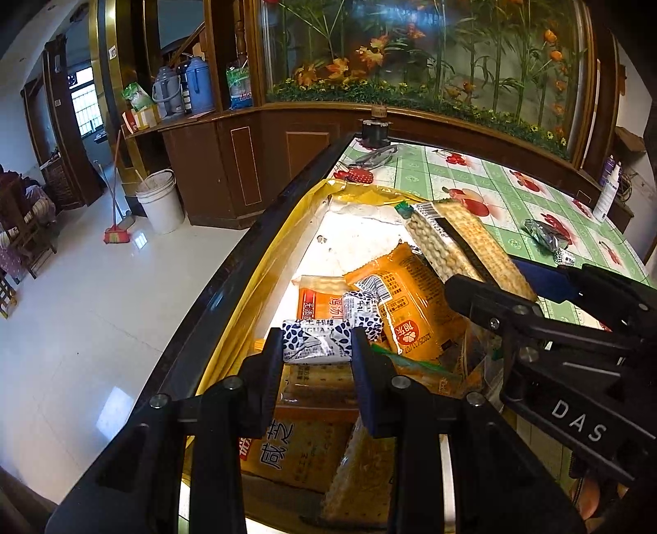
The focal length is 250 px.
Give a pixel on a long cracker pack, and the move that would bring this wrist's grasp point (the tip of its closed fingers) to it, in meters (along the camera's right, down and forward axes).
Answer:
[460, 242], offset (0.078, -0.049, -0.011)

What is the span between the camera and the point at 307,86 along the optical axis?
101.7 cm

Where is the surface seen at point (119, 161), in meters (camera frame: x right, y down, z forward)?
(-1.550, -0.855, 1.417)

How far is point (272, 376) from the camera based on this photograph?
0.282 ft

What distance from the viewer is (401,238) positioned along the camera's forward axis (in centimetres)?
26.2

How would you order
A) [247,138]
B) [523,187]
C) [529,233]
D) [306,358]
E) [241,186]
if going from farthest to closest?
[241,186]
[247,138]
[523,187]
[529,233]
[306,358]

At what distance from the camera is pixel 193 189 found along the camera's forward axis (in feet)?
4.549

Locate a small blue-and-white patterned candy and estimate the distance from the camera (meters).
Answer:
(318,347), 0.109 meters

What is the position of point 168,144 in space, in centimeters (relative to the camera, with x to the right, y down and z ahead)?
(-87.0, -73.4, 117.6)

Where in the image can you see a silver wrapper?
[546,234]

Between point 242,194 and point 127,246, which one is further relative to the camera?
point 127,246

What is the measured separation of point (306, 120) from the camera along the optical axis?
1097 millimetres

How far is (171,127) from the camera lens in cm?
107.7

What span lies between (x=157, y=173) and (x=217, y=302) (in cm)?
179.8

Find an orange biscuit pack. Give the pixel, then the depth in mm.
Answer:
(411, 304), 160 mm

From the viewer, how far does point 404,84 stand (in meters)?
0.916

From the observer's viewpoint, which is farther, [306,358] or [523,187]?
[523,187]

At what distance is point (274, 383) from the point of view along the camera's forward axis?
0.088 m

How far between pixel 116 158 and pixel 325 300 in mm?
2102

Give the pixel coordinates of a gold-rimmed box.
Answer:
[288, 218]

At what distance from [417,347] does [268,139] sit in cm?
135.0

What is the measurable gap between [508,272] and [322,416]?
0.128 metres
